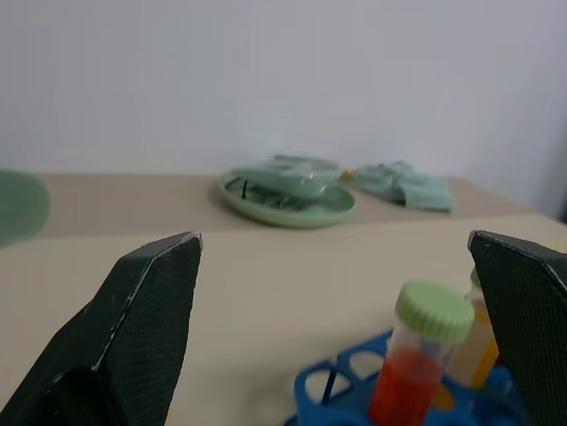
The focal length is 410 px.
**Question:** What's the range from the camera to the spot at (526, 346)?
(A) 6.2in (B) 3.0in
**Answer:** B

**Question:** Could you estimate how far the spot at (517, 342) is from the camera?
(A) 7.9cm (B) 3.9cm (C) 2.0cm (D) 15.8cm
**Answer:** A

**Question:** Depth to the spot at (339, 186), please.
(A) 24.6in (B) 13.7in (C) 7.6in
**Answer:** A

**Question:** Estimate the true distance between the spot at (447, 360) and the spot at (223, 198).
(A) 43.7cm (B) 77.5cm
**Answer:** A

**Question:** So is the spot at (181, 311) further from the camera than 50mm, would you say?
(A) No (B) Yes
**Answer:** B

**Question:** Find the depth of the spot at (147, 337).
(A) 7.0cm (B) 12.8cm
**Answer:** A

